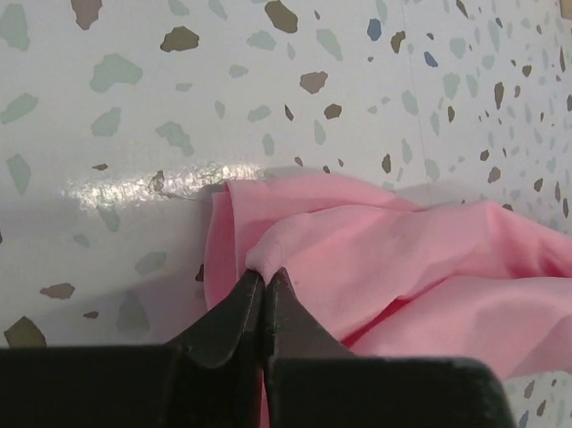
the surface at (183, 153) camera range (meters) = 0.176
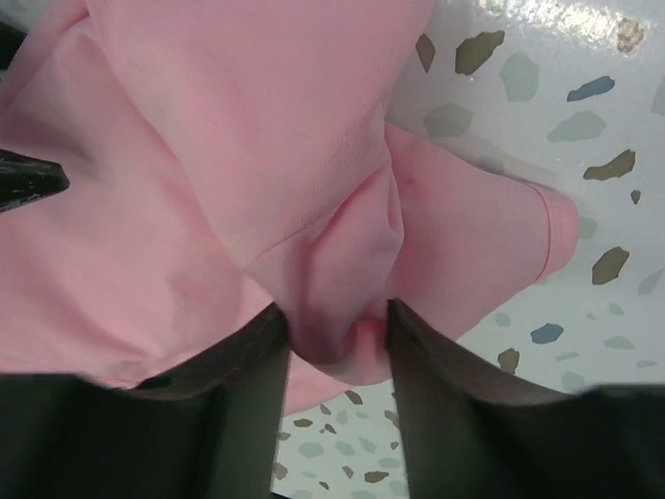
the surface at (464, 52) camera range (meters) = 0.158
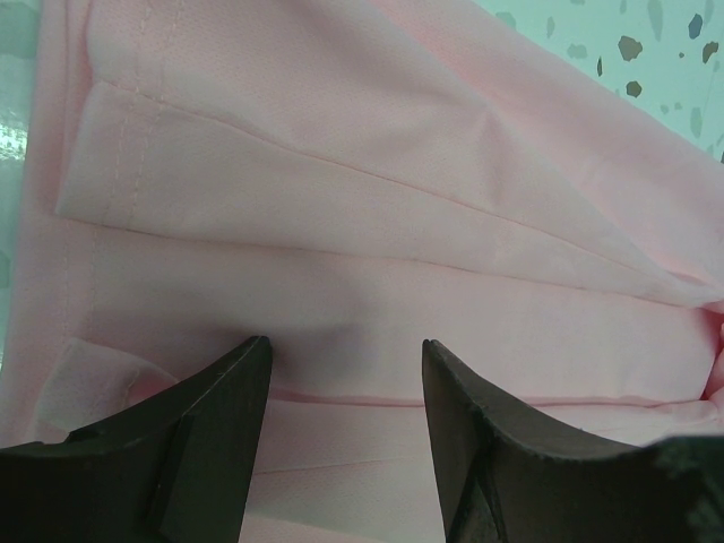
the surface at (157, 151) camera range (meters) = 0.127
